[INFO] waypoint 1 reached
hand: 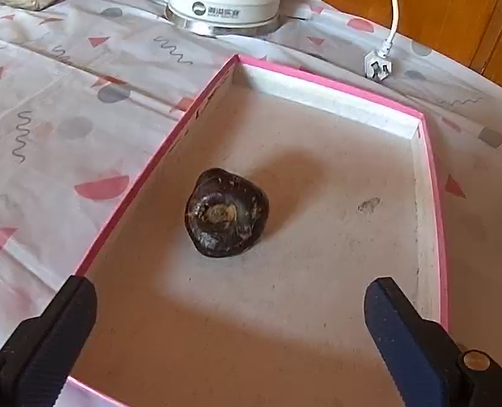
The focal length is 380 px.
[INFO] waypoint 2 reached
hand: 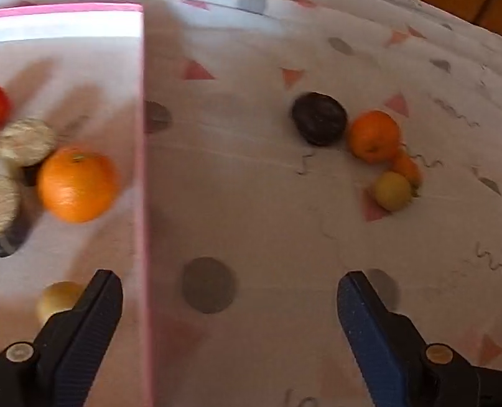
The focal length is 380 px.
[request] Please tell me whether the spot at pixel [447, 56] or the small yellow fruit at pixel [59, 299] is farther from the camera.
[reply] The spot at pixel [447, 56] is farther.
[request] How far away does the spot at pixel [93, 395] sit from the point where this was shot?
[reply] It's about 14.4 centimetres away.
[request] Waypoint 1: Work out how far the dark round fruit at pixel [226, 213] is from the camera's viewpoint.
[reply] About 20.9 centimetres.
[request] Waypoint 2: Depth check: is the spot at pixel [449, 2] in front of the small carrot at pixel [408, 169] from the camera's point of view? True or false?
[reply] False.
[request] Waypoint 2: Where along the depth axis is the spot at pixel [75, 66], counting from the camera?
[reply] About 24.8 centimetres from the camera.
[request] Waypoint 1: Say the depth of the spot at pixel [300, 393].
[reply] I'd say 17.4 centimetres.
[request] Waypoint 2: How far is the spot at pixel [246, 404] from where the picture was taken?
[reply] Around 16.3 centimetres.
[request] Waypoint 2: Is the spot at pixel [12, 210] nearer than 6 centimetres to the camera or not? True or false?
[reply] False.
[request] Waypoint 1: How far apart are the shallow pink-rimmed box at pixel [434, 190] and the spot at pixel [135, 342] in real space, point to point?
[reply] That's roughly 21.8 centimetres.
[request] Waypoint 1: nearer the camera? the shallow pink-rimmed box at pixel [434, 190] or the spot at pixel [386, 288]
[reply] Going with the spot at pixel [386, 288].
